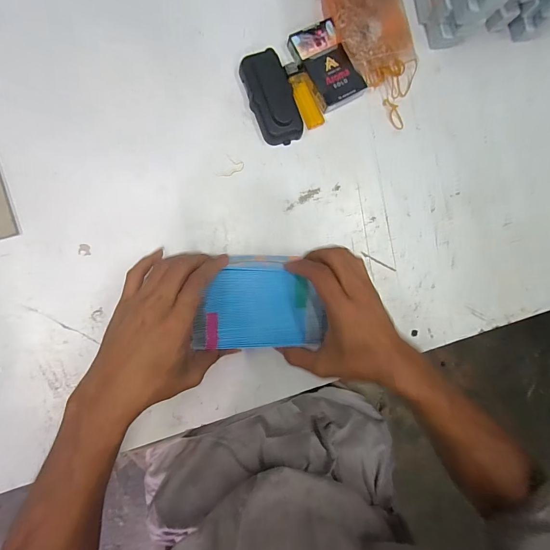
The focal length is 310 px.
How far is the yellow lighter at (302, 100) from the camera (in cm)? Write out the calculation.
Edges: (291, 62), (318, 126)
Physical size ~ 8.8 cm
Size in the image = sqrt((318 - 291)**2 + (126 - 62)**2) = 69 px
Distance from the camera = focal length * physical size / size in the image = 310 * 8.8 / 69 = 39.5 cm
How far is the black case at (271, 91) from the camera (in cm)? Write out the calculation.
Edges: (255, 53), (286, 145)
Physical size ~ 11.8 cm
Size in the image = sqrt((286 - 255)**2 + (145 - 53)**2) = 97 px
Distance from the camera = focal length * physical size / size in the image = 310 * 11.8 / 97 = 37.7 cm
